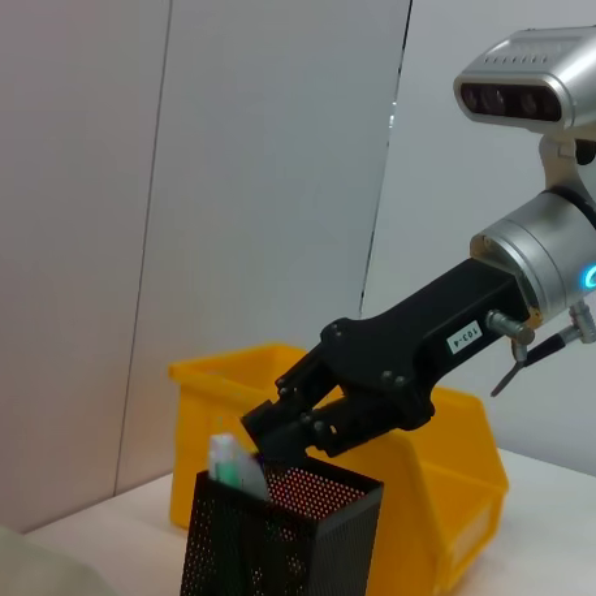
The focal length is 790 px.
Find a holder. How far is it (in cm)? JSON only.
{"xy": [276, 553], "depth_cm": 37.0}
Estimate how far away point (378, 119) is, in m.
0.891
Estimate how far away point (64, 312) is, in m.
0.521
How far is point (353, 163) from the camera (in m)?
0.857
